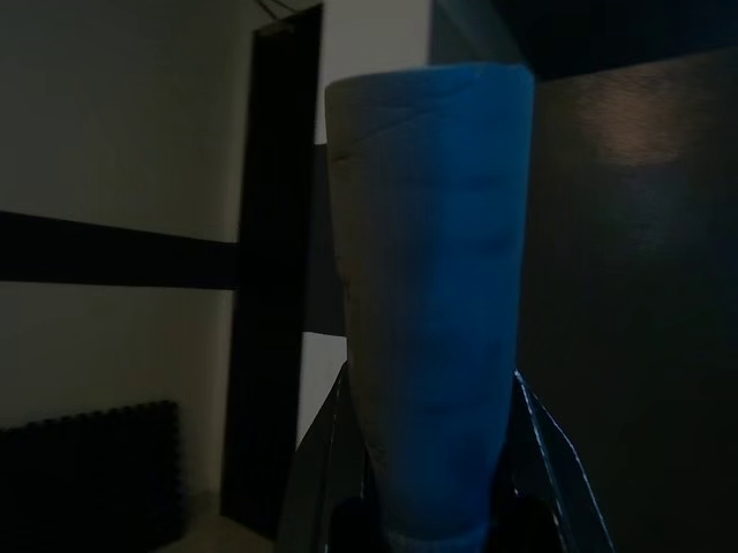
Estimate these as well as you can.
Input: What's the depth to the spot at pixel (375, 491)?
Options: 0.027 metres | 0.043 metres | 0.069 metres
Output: 0.069 metres
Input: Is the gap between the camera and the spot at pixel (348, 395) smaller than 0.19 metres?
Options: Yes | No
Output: Yes
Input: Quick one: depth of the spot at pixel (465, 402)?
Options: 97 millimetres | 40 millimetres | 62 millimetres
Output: 62 millimetres
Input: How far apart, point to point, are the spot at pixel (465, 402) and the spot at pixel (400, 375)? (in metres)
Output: 0.009 metres
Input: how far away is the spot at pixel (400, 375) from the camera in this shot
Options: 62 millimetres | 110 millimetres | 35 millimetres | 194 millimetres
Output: 62 millimetres
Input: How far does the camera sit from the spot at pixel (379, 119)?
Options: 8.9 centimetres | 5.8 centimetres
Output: 5.8 centimetres
